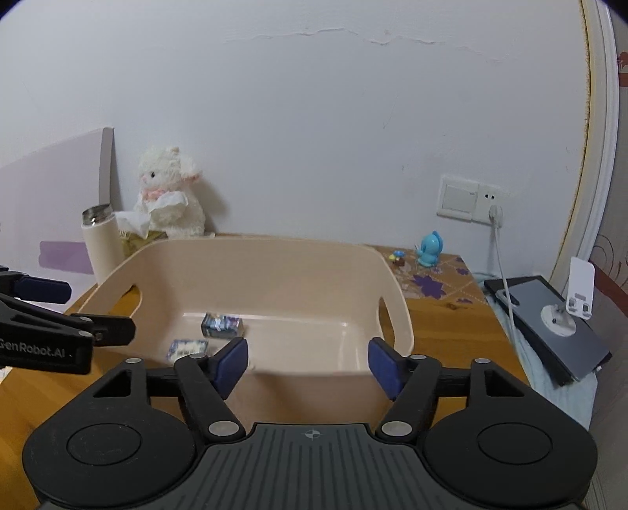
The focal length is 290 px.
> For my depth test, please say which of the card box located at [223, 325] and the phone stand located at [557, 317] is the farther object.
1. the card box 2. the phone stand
2
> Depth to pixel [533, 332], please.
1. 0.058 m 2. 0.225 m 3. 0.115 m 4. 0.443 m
4
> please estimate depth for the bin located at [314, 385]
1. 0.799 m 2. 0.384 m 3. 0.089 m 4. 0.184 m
4
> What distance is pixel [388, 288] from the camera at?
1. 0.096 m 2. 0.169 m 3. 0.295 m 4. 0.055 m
3
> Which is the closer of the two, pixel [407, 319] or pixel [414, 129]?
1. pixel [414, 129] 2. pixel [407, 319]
2
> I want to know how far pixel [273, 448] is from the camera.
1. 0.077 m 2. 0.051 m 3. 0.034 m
2
